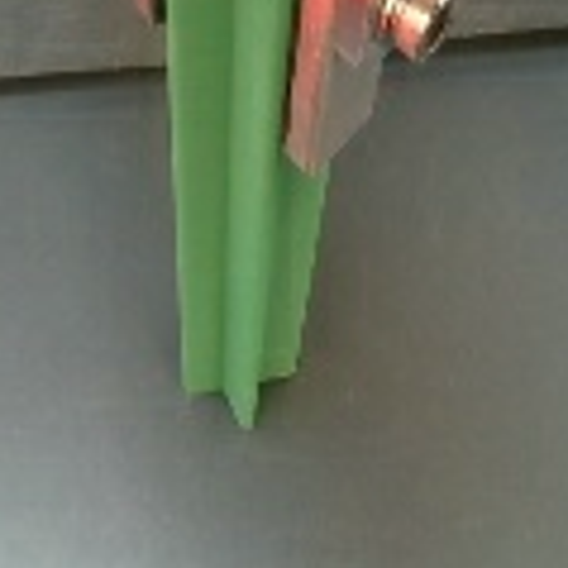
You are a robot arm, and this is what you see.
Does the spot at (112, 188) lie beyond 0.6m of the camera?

no

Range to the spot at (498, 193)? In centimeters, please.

27.1cm

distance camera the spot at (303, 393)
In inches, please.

9.2in

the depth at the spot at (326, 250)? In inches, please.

10.0in

